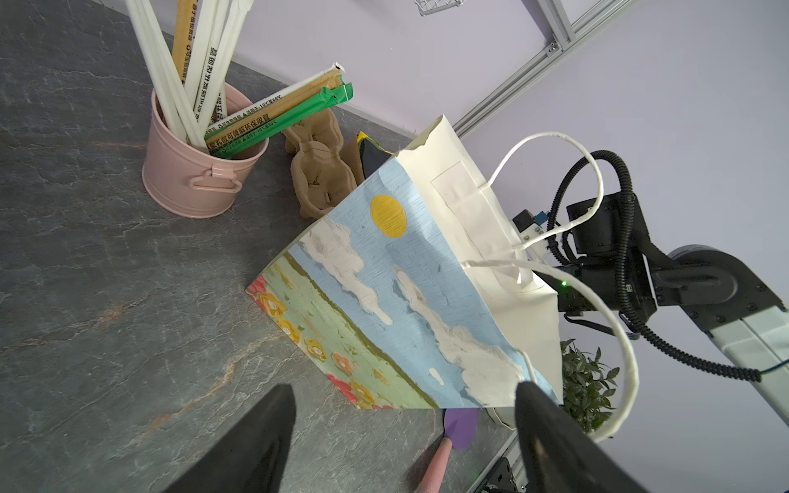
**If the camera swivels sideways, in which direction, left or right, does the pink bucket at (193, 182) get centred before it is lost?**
Left

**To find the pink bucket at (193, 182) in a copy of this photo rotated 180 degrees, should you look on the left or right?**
Right

